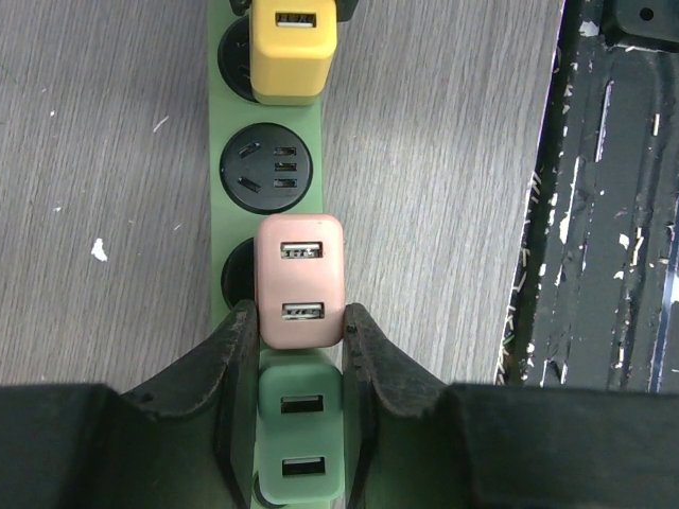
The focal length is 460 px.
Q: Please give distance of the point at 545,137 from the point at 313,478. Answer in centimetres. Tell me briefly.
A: 18.4 centimetres
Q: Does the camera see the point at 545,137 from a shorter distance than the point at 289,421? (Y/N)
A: N
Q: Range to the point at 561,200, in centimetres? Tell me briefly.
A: It's about 22.2 centimetres away.
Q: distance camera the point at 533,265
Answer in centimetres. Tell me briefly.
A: It's 22.0 centimetres away.
